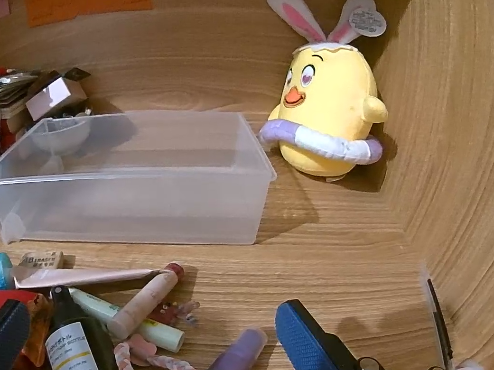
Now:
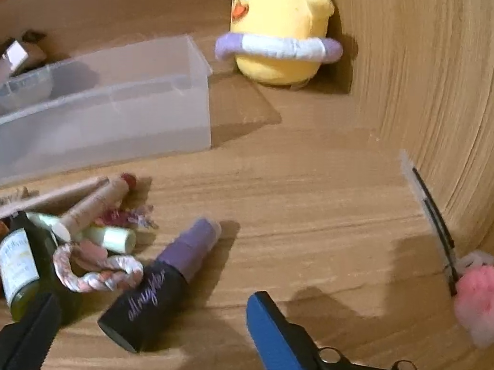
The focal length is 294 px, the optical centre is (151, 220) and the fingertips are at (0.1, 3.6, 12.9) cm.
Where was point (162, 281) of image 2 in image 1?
out of view
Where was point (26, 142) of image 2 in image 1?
[64, 198]
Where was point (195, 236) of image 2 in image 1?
[247, 349]
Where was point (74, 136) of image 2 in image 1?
[118, 205]
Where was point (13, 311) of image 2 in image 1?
out of view
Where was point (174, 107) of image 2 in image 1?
[228, 200]
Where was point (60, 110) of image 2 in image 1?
[109, 180]
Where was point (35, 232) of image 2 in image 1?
[87, 322]
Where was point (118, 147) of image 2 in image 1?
[163, 228]
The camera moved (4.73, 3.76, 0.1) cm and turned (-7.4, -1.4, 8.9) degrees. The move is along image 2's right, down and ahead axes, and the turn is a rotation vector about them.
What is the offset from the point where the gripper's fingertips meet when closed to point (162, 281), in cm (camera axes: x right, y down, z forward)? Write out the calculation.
In image 1: out of view, so can't triangulate
Estimated depth ≈ 14.0 cm
Right of the camera = (x − centre x) × depth / focal length = (162 − 151) × 14.0 / 294 = 0.5 cm
Down from the camera = (y − centre y) × depth / focal length = (281 − 220) × 14.0 / 294 = 2.9 cm
From the fingertips = (right, down, depth) − fingertips = (0.5, 2.9, 14.0) − (0.1, 3.6, 12.9) = (0.4, -0.7, 1.1) cm
Between the fingers? maybe
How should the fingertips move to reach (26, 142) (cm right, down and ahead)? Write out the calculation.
In image 1: (64, 198)
Lens distortion: too large to triangulate
Estimated depth ≈ 24.3 cm
Right of the camera ≈ -11.4 cm
Down from the camera ≈ -7.2 cm
From the fingertips = (right, down, depth) − fingertips = (-11.4, -7.2, 24.3) − (0.1, 3.6, 12.9) = (-11.5, -10.8, 11.4) cm
Between the fingers? no
